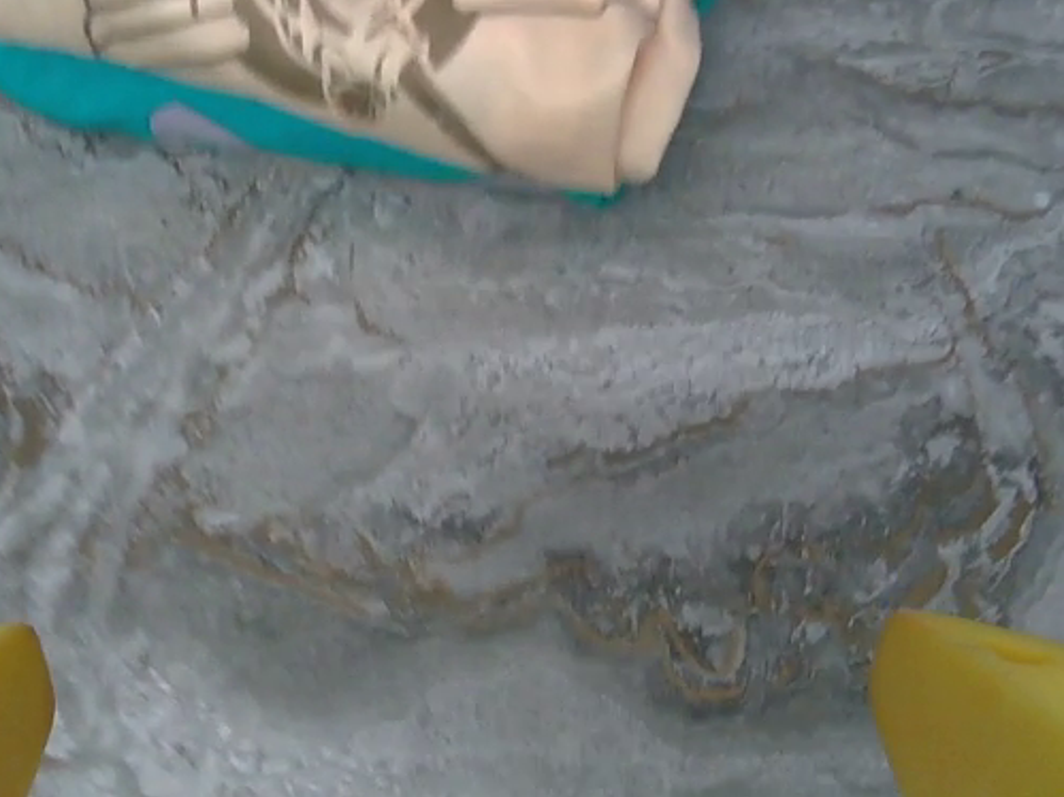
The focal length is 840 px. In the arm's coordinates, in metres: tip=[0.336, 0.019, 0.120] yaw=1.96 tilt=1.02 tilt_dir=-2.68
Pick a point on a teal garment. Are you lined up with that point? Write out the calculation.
Teal garment: pixel (88, 90)
Where the gripper would land, going straight down: (518, 761)
Gap right in the image ≈ -0.121 m
Gap up in the image ≈ 0.188 m
Image right, in the arm's axes = (cos(yaw), sin(yaw)) = (cos(1.96), sin(1.96)) = (-0.379, 0.925)
Image up, in the arm's axes = (-sin(yaw), cos(yaw)) = (-0.925, -0.379)
Move = gap right × image right + gap up × image up = -0.121 × (-0.379, 0.925) + 0.188 × (-0.925, -0.379) = (-0.128, -0.183) m
Goal = tip + move = (0.336, 0.019) + (-0.128, -0.183) = (0.208, -0.164) m
Distance to move = √((-0.128)² + (-0.183)²) = 0.223 m
Lined up (within 0.02 m)? 0.223 ≥ 0.02, so no
